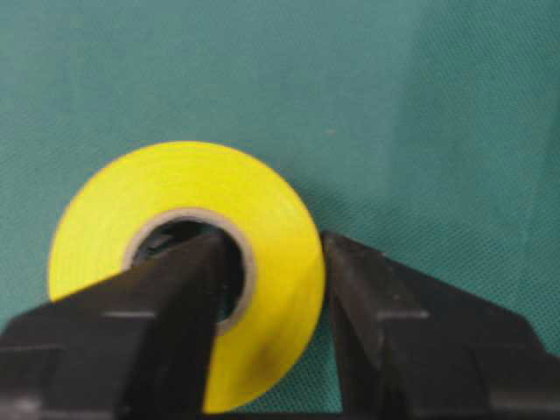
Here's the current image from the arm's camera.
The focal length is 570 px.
- the spot at pixel column 279, row 213 depth: 16 cm
- 3D distance between the spot at pixel column 395, row 33 and the spot at pixel column 279, row 213: 7 cm
- distance from camera to the spot at pixel column 395, row 33: 17 cm
